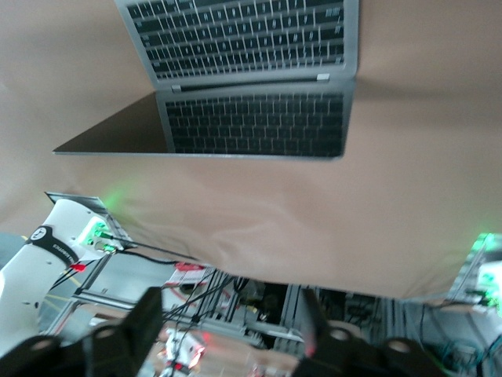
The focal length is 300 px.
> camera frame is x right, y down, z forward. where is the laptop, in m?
(-0.001, -0.155, 0.416)
